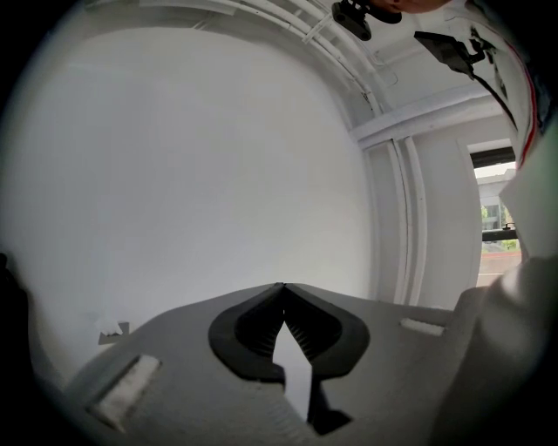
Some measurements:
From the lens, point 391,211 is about 118 centimeters away.
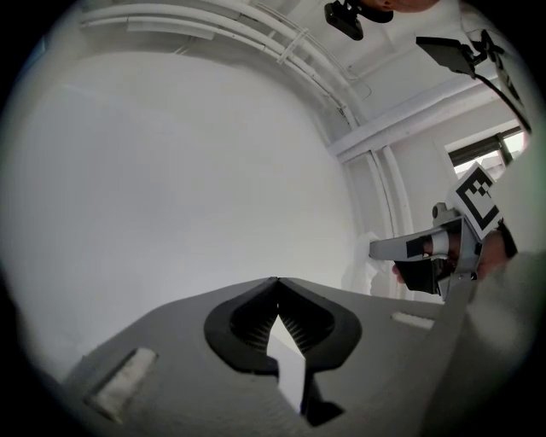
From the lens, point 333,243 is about 88 centimeters away.
